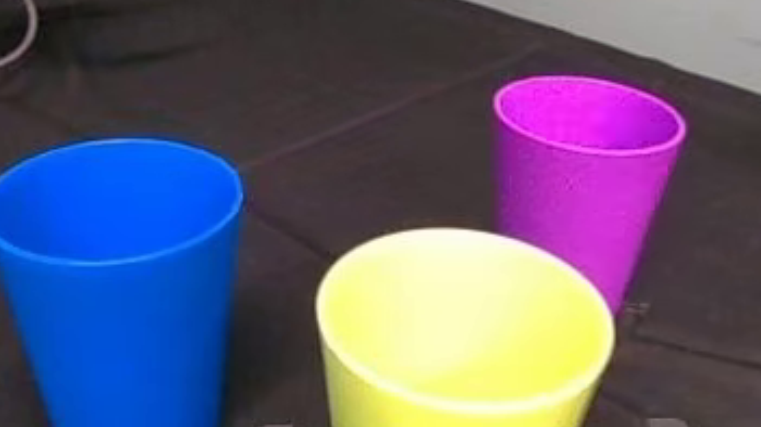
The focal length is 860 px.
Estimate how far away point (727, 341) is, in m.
0.315
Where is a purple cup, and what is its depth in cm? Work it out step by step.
Pixel: (586, 189)
Opposite edges: (498, 152), (656, 212)
Size in pixels = sqrt((656 - 498)^2 + (212 - 152)^2) = 169 px
True size: about 5.5 cm
Depth = focal length * true size / size in pixels = 860 * 5.5 / 169 = 28.0 cm
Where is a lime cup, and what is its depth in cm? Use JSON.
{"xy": [465, 415], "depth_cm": 15.5}
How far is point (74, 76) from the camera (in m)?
0.481
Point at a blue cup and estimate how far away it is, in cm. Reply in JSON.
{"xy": [115, 306], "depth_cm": 19.7}
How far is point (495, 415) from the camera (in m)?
0.156
